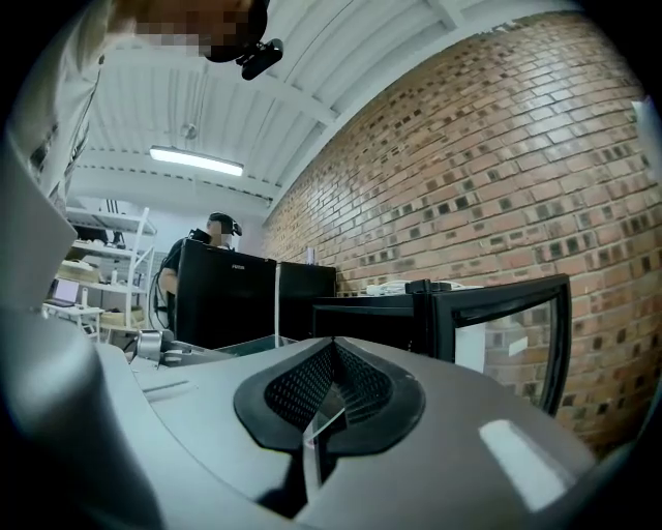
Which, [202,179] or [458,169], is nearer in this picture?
[458,169]

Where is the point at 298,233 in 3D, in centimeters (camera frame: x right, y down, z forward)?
(-34.8, -28.5, 153.4)

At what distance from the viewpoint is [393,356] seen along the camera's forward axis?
0.079 m

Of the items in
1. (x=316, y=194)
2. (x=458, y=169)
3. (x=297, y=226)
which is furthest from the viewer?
(x=297, y=226)

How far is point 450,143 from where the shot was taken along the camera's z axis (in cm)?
47.7

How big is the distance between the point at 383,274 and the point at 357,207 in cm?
43.8

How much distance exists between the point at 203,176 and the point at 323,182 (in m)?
2.387

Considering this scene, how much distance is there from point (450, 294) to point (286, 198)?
223.3 centimetres

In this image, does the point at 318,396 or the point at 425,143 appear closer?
the point at 318,396

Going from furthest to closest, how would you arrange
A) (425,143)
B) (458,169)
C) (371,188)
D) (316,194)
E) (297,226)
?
(297,226) → (316,194) → (371,188) → (425,143) → (458,169)

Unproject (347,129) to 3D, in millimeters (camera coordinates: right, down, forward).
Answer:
(119, -1115, 1086)

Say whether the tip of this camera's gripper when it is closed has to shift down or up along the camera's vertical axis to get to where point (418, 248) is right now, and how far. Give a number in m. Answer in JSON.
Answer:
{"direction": "up", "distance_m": 0.105}

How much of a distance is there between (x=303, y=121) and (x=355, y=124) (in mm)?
866

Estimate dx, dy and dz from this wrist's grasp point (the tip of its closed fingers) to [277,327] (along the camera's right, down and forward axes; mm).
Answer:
(-255, 259, 578)

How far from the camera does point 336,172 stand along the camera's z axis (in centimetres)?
111.9

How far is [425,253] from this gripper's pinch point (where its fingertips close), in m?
0.598

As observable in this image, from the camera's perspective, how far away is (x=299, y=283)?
796 millimetres

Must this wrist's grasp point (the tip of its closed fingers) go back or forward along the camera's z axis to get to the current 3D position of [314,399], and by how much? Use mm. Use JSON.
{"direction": "back", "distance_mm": 26}

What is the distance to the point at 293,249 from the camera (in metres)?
1.591

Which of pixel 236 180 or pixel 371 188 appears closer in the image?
pixel 371 188

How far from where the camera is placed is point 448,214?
1.640ft

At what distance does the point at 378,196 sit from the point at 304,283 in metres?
0.609

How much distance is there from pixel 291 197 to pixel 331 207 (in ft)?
3.231

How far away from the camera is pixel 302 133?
62.80 inches

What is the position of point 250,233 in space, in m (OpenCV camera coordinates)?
(-1.599, -0.552, 2.809)

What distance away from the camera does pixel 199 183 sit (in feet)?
6.999

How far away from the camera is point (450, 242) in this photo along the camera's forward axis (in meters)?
0.491
